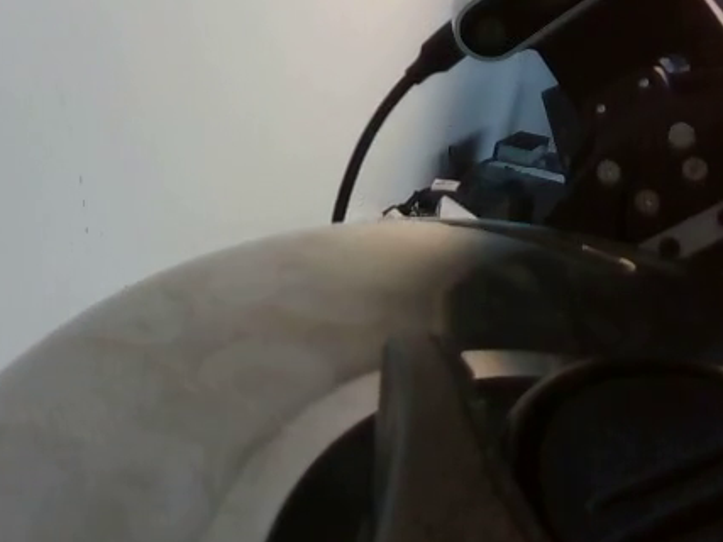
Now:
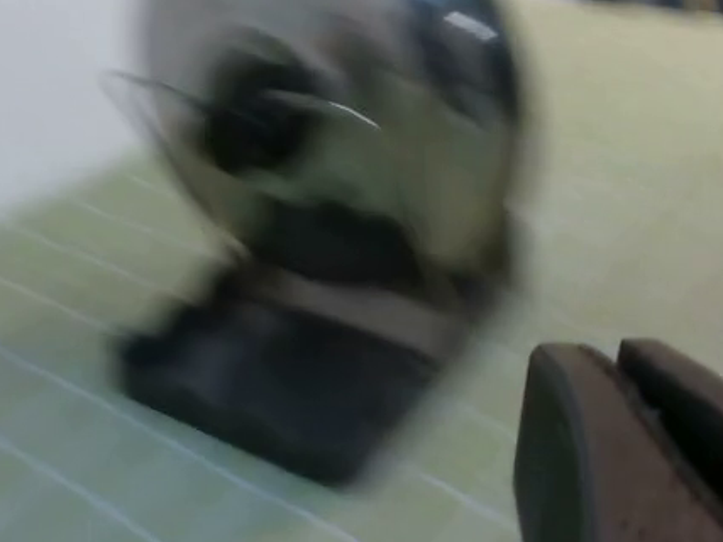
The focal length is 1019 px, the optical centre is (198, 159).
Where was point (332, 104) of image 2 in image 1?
out of view
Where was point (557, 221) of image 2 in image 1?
out of view
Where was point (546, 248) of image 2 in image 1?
out of view
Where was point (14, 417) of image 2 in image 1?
out of view
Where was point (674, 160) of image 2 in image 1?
out of view
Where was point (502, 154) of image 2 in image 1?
out of view
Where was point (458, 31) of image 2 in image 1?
out of view
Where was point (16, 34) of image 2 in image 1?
out of view
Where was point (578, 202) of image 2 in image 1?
out of view
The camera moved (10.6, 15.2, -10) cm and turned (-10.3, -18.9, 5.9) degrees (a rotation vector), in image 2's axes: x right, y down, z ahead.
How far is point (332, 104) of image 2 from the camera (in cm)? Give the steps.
Match in image 1: out of view, so can't triangulate
Depth by eye ~ 44.9 cm
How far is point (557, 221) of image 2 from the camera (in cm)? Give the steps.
Match in image 1: out of view, so can't triangulate
Depth by eye ~ 64.0 cm
